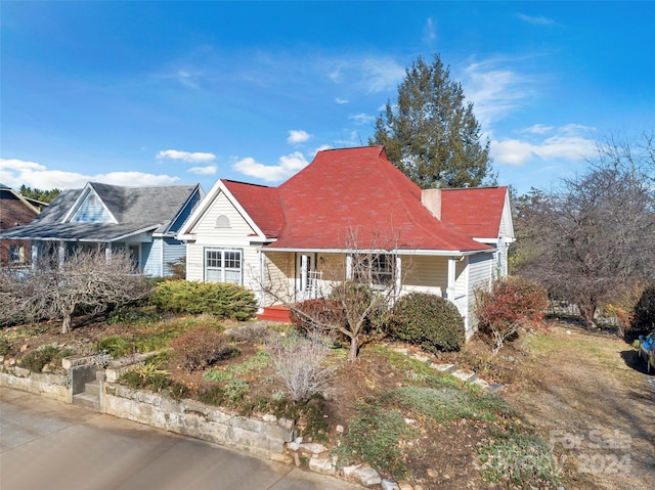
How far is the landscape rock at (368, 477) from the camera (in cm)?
512.1
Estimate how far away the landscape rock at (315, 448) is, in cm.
561.7
